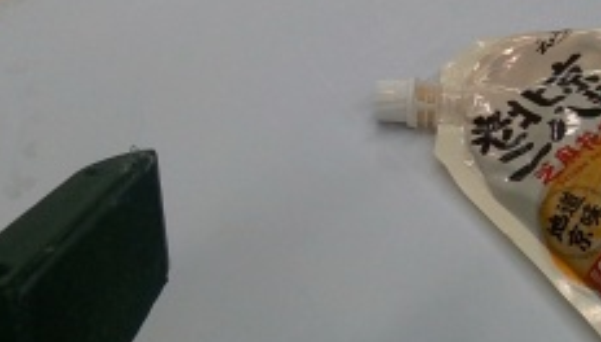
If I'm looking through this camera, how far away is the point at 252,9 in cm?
31.4
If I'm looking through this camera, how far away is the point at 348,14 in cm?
29.6
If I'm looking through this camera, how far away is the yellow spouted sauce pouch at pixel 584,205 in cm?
17.4
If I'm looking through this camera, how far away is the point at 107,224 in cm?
8.0
